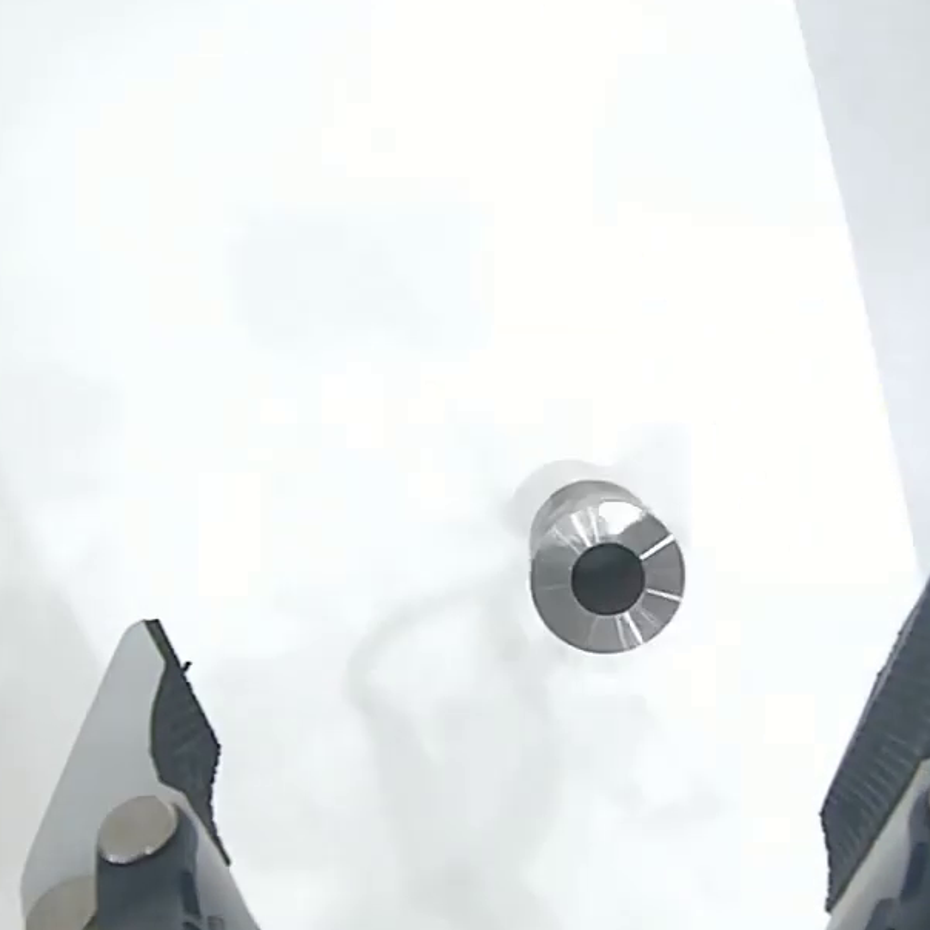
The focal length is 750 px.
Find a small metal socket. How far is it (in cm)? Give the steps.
Location: (605, 568)
Endpoints: (530, 567), (684, 567)
Span in pixels = 684 - 530 = 154 px
True span ≈ 3.8 cm
Distance = focal length × true span / span in pixels = 750 × 3.8 / 154 = 18.5 cm
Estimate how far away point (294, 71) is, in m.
0.20
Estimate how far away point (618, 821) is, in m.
0.26
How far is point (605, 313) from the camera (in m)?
0.22
